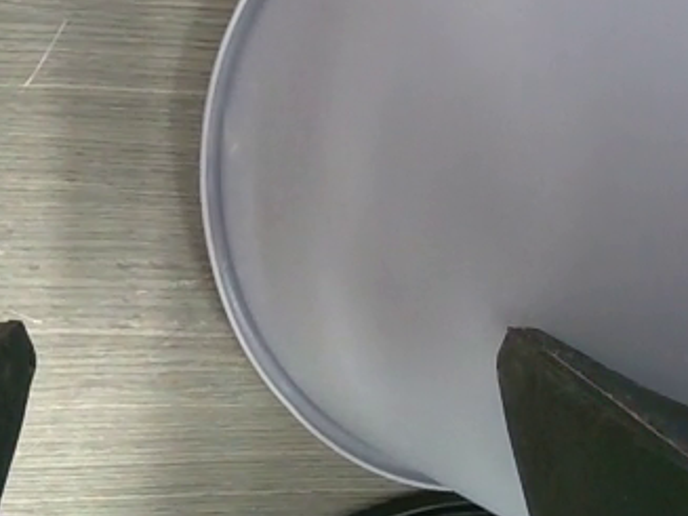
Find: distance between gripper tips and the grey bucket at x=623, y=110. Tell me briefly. roughly 7.1 cm
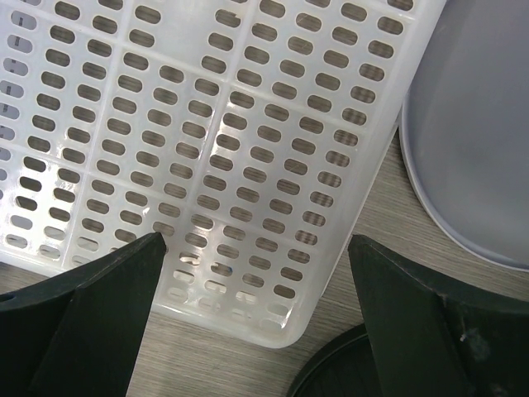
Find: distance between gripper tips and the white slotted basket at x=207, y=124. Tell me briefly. roughly 5.7 cm
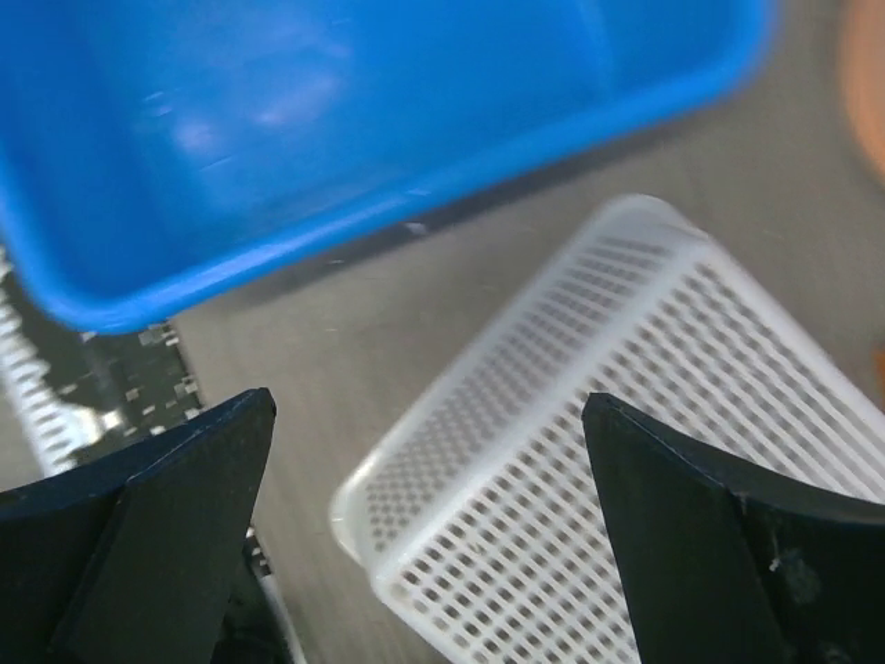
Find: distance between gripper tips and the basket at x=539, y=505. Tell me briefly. roughly 16.4 cm
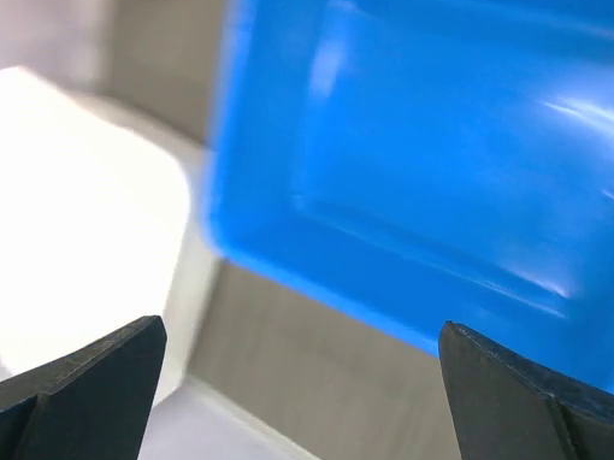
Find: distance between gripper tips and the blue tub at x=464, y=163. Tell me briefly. roughly 36.6 cm
